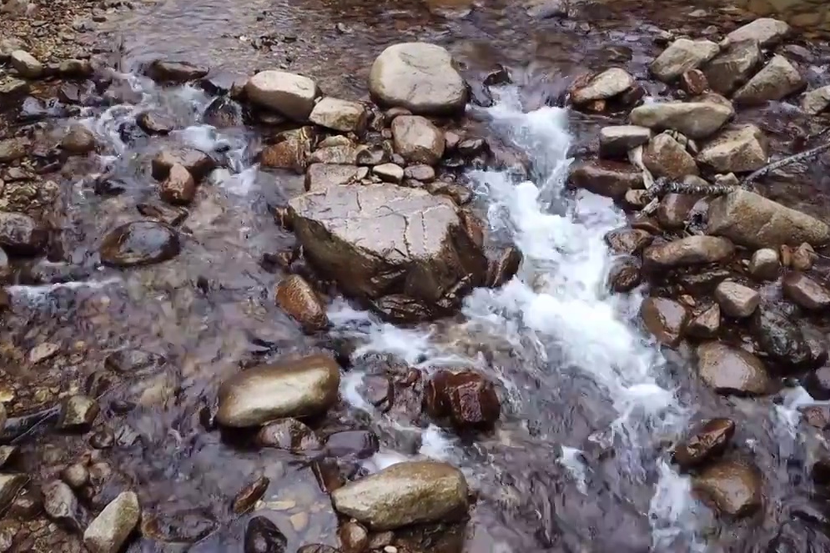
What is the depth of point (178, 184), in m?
5.71
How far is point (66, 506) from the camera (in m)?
3.73
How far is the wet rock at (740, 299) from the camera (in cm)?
484.4
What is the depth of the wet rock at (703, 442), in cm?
421.9
